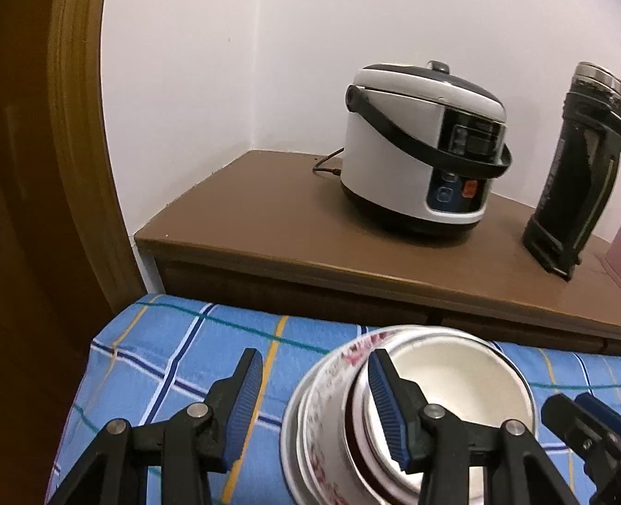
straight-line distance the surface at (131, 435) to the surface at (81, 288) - 30.6 centimeters
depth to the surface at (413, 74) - 23.5 centimeters
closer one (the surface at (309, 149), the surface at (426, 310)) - the surface at (426, 310)
